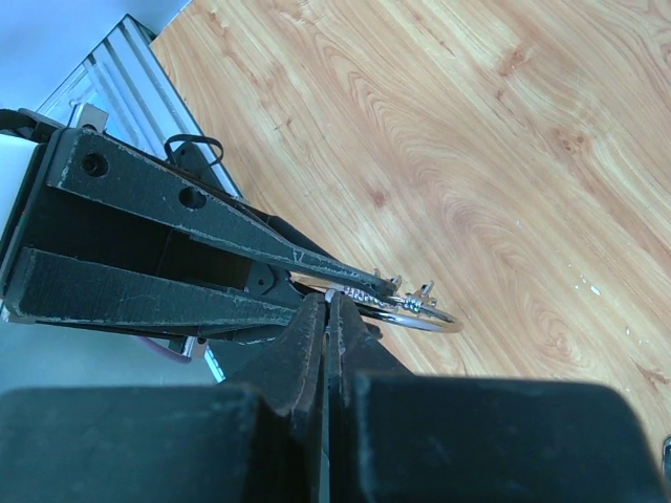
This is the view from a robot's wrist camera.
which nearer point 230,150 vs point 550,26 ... point 550,26
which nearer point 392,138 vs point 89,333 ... point 392,138
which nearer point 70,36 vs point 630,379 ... point 630,379
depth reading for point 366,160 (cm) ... 44.0
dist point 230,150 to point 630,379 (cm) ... 43.0
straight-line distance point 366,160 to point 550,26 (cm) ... 19.7
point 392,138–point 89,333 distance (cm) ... 42.4
